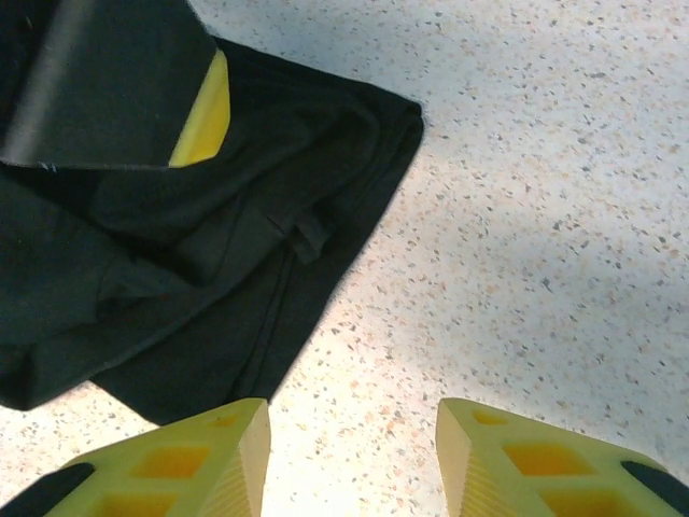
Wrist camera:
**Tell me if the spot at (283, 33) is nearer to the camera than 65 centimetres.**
yes

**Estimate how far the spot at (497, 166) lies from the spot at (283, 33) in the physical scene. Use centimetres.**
18.6 centimetres

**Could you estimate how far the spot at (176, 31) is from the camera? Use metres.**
0.102 metres

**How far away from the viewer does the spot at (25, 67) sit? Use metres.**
0.085 metres

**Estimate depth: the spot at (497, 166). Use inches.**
9.2 inches

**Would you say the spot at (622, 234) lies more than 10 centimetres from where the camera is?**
yes

